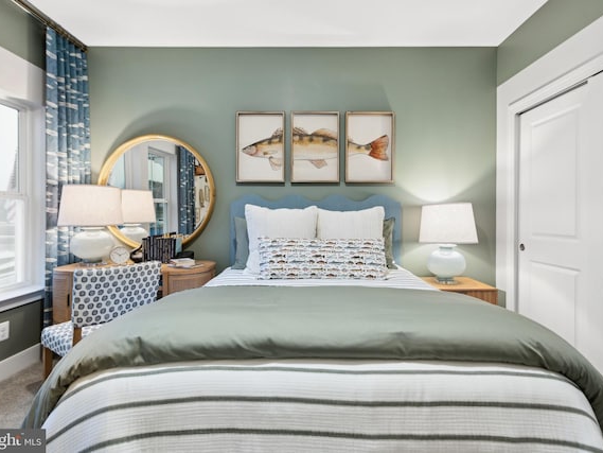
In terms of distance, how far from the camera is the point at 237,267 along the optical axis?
266 centimetres

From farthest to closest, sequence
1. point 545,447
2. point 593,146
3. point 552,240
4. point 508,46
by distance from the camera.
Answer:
point 508,46 → point 552,240 → point 593,146 → point 545,447

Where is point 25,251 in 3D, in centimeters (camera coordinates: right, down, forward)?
(-218, 20, 273)

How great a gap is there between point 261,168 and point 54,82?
172 centimetres

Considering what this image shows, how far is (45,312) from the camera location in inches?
104

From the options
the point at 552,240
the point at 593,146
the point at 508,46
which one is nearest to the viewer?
the point at 593,146

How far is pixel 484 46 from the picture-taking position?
9.59 feet

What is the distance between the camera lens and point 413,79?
2.96 meters

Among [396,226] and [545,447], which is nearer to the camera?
[545,447]

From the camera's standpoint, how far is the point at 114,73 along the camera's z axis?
10.0 feet

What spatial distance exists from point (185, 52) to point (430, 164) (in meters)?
2.41

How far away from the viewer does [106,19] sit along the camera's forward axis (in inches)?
103

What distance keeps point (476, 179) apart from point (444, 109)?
69 centimetres

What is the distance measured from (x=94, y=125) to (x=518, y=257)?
387cm

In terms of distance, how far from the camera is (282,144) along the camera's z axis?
9.85ft

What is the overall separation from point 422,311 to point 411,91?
2.36 metres

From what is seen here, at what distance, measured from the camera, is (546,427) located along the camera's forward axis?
0.92 metres

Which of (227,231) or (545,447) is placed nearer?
(545,447)

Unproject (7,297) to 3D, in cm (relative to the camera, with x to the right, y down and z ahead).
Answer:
(-206, 50, 242)

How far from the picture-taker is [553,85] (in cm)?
225

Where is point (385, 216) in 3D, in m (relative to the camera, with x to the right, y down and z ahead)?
(0.74, -0.08, 2.92)

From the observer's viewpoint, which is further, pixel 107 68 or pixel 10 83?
pixel 107 68

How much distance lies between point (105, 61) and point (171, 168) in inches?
43.4
